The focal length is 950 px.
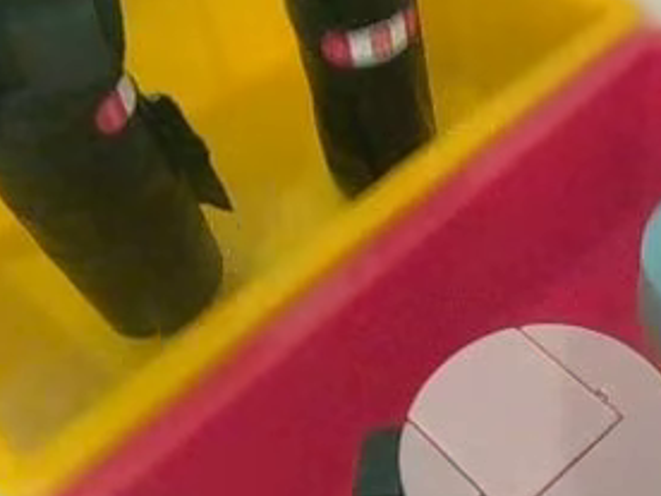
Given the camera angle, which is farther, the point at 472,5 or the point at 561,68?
the point at 472,5

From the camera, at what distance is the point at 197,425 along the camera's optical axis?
0.224m

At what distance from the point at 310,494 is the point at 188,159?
0.109 metres

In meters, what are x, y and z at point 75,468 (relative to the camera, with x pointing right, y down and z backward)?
(-0.055, 0.048, -0.220)

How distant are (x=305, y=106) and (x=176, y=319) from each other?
5.07 inches

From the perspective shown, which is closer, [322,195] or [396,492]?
[396,492]

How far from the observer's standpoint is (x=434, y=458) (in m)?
0.151

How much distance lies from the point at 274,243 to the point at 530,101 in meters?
0.118

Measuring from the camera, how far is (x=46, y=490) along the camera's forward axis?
0.219 meters

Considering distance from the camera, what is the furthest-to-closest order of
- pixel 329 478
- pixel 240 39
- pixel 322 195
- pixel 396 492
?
pixel 240 39, pixel 322 195, pixel 329 478, pixel 396 492

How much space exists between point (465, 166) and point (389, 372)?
0.062 meters

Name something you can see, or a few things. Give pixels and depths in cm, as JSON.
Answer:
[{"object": "pink-lidded toothpick jar", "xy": [513, 454], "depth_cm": 14.9}]

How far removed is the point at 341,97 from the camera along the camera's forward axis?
0.318m

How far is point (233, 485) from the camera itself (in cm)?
24.1

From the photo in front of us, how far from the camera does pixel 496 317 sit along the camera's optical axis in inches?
11.61

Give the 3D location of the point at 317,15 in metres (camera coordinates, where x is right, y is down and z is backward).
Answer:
(-0.003, -0.072, -0.296)

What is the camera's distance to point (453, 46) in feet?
1.247

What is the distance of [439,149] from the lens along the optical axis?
0.892ft
